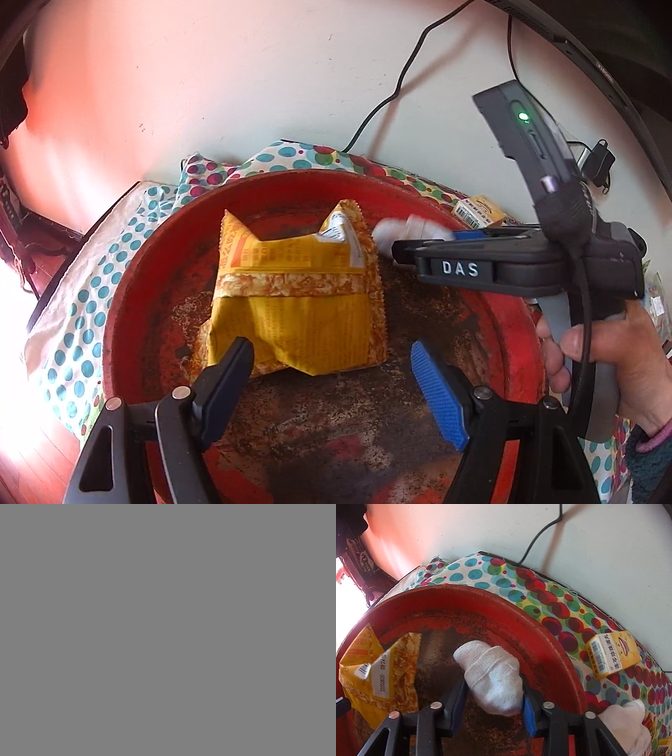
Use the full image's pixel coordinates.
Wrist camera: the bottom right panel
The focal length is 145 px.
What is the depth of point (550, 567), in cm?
22.8
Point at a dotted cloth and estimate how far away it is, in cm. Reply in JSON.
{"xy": [539, 586], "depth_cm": 19.9}
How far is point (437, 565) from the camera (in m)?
0.315
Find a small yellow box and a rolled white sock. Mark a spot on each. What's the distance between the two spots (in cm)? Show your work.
Small yellow box: pixel (612, 655), depth ≈ 12.3 cm
Rolled white sock: pixel (492, 676), depth ≈ 9.5 cm
Gap across the image ≈ 13.8 cm
Depth gap = 12.3 − 9.5 = 2.8 cm
Distance = √(gap across the image² + depth gap²) = √(13.8² + 2.8²) = 14.1 cm
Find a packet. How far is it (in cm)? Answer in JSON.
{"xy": [374, 669], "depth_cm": 7.2}
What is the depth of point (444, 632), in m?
0.162
